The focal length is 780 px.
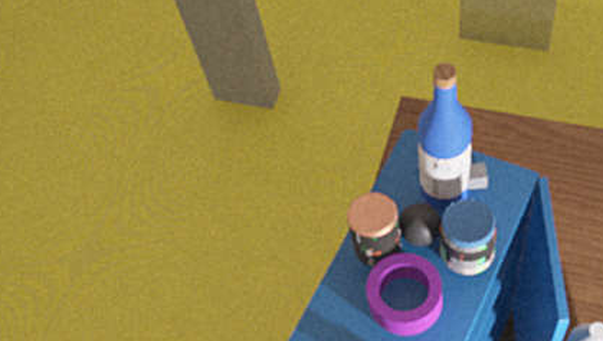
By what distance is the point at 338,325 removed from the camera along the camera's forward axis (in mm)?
1154

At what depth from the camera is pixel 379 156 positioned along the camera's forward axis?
2752 millimetres

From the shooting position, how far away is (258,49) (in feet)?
8.828

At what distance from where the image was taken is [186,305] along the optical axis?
100.54 inches

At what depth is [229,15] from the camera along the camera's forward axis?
8.341ft

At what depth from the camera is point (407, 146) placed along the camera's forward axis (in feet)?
4.293

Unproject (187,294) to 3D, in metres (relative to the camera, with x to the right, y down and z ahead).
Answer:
(-0.372, 0.407, 2.576)

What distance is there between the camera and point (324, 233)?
2.617 m

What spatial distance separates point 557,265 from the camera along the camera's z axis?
114.9 cm

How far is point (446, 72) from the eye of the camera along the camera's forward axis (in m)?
0.999
